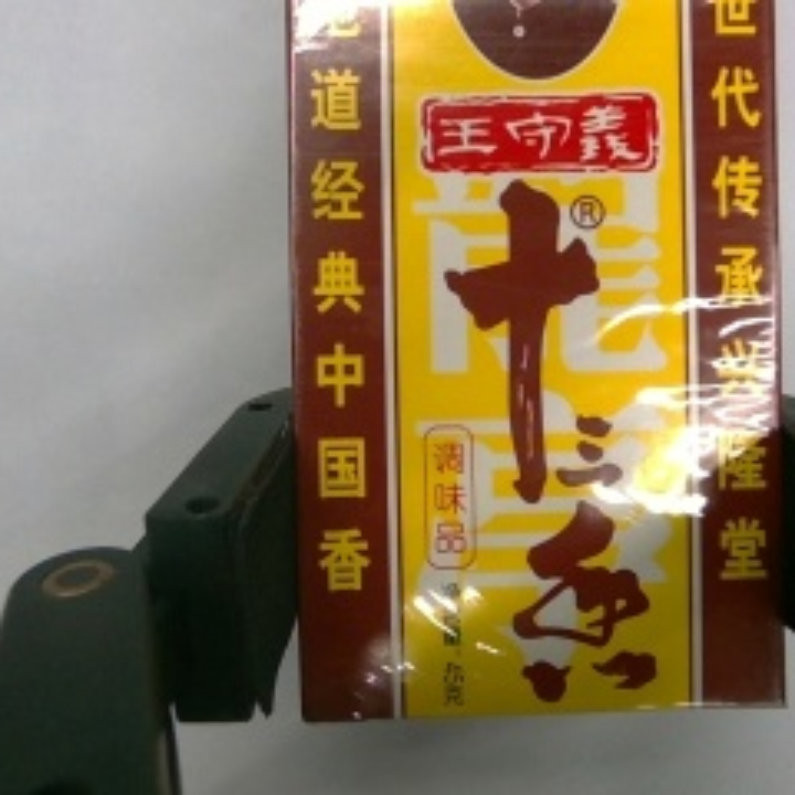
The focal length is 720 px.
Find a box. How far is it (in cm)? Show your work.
Position in the image: (534, 167)
Edge pixels: (297, 361), (777, 355)
Span in the image = √((777 - 297)² + (361 - 355)²) = 480 px
True span ≈ 5.3 cm
Depth = focal length × true span / span in the image = 720 × 5.3 / 480 = 8.0 cm
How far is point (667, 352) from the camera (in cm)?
7.8
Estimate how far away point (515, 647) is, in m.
0.08
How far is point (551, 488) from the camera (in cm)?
7.8
